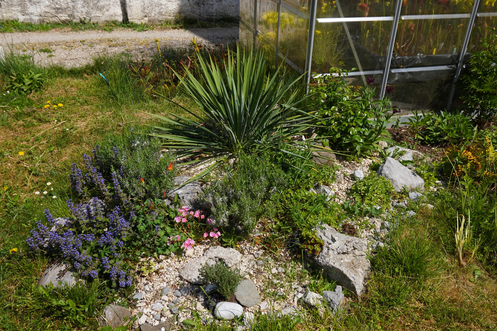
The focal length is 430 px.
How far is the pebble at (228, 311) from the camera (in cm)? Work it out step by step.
Edges: (214, 308), (242, 313)
Actual size ~ 12.1 cm
Size in pixels = sqrt((242 - 214)**2 + (313 - 308)**2) = 28 px
Distance = focal length * actual size / size in pixels = 430 * 12.1 / 28 = 185.8 cm
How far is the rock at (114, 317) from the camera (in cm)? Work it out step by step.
Edges: (101, 316), (130, 316)
Actual size ~ 12.1 cm
Size in pixels = 130 - 101 = 29 px
Distance = focal length * actual size / size in pixels = 430 * 12.1 / 29 = 179.4 cm
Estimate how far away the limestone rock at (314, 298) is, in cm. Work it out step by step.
Edges: (304, 294), (321, 304)
Actual size ~ 7.9 cm
Size in pixels = sqrt((321 - 304)**2 + (304 - 294)**2) = 20 px
Distance = focal length * actual size / size in pixels = 430 * 7.9 / 20 = 169.8 cm
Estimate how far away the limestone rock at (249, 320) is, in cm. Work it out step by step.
Edges: (248, 311), (248, 327)
Actual size ~ 6.1 cm
Size in pixels = 327 - 311 = 16 px
Distance = focal length * actual size / size in pixels = 430 * 6.1 / 16 = 163.9 cm
